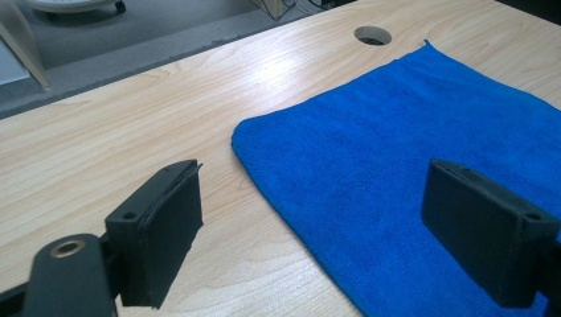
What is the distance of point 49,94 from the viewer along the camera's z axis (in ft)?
3.684

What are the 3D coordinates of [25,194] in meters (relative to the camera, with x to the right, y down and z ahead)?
(-0.192, 0.027, 0.215)

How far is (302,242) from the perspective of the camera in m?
0.200

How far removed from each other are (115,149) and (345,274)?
20.9 centimetres

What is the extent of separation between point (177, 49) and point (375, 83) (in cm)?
125.4

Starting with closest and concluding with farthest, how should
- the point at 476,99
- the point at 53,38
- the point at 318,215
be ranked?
the point at 318,215, the point at 476,99, the point at 53,38

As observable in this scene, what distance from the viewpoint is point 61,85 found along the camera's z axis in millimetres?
1158

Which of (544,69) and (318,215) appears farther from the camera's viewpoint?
(544,69)

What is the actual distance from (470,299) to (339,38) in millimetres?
309

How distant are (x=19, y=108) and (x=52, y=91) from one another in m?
0.126

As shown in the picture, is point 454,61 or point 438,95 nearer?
point 438,95

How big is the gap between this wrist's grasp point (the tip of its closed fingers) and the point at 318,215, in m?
0.104

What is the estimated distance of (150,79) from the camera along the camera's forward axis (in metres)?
0.303

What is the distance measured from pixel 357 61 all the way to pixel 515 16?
11.31 inches

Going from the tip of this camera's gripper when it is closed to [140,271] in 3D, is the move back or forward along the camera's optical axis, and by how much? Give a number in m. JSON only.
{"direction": "back", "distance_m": 0.049}

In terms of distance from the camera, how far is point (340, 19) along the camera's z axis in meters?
0.398

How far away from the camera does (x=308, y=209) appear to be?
214 millimetres

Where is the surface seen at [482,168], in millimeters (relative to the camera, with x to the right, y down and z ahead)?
(173, 8, 244)

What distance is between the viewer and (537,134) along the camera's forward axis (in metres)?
0.271

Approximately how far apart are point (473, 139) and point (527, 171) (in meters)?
0.048

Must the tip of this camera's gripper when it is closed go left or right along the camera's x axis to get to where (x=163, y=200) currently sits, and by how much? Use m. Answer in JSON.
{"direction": "left", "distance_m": 0.039}

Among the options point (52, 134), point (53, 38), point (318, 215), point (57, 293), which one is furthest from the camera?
point (53, 38)

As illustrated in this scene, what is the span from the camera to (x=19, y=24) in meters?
1.204

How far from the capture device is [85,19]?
1469 millimetres

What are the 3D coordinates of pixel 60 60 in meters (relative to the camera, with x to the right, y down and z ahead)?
(-0.975, -0.436, 1.257)

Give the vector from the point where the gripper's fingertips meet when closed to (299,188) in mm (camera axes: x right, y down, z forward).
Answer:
(5, 16, 112)

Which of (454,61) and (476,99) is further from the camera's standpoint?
(454,61)
